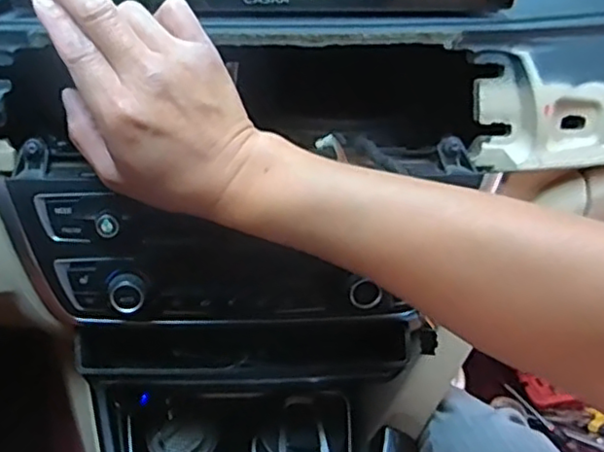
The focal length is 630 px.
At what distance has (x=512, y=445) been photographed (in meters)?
0.488

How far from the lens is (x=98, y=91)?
343 millimetres

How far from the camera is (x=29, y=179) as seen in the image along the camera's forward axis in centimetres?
40.1

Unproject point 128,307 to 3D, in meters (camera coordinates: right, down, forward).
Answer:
(-0.119, 0.056, 0.419)

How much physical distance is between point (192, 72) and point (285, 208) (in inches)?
3.74

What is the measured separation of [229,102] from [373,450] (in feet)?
1.120

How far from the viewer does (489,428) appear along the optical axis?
0.501 m

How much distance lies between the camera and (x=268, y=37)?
413 millimetres

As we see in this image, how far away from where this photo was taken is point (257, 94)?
511 millimetres

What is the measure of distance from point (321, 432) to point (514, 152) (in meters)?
0.277

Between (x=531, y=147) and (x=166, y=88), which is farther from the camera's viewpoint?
(x=531, y=147)

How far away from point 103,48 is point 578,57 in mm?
318

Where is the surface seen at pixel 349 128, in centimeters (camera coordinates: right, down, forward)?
(3.5, -7.6, 51.1)

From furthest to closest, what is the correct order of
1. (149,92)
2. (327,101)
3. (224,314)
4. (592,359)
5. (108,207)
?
(327,101) > (224,314) > (108,207) > (149,92) > (592,359)

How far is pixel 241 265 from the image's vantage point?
1.433 ft

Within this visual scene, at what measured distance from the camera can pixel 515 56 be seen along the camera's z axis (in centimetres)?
45.2

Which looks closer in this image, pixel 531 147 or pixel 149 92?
pixel 149 92

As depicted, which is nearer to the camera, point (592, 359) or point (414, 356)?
point (592, 359)

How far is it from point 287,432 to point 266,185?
0.271 metres

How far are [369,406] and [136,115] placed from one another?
36.0 centimetres

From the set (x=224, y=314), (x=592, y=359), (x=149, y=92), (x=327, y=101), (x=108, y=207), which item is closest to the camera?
(x=592, y=359)

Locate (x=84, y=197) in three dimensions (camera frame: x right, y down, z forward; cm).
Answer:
(-14.4, -1.9, 40.6)

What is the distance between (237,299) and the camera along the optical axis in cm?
44.4
